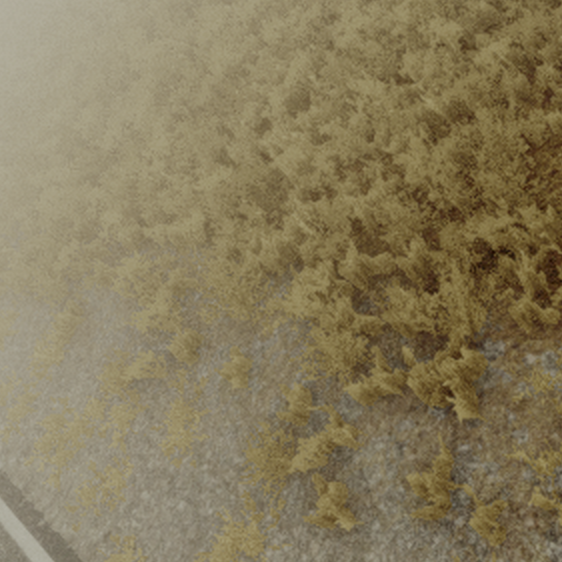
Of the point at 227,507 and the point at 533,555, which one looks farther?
the point at 227,507

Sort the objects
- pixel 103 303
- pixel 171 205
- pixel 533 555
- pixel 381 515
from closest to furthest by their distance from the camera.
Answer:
1. pixel 533 555
2. pixel 381 515
3. pixel 171 205
4. pixel 103 303

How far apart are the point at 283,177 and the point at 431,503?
4471 mm

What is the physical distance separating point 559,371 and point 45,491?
6.06 m

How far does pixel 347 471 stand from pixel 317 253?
2068mm

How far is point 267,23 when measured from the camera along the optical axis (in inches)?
376

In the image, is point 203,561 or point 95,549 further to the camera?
point 95,549

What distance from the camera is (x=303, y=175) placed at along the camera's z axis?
291 inches

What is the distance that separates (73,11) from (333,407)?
14110 mm

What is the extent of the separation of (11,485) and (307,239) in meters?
4.87

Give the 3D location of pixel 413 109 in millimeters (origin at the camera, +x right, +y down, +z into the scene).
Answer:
(1379, -1795, 6447)

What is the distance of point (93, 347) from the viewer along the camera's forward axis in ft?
28.5

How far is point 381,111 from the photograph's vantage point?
666 centimetres

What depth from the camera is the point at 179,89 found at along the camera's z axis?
10181 mm

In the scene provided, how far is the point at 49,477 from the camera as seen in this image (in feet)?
26.2

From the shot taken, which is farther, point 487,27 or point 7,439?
point 7,439

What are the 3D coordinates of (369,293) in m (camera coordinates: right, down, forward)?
(0.85, 0.09, 6.07)

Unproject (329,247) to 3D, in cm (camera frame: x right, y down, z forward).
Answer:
(48, -35, 617)

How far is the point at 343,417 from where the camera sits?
5549 millimetres

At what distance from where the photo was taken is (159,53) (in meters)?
11.1

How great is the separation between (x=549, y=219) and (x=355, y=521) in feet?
9.09

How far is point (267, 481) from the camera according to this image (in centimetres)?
579

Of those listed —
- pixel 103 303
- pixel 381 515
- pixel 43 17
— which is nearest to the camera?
pixel 381 515
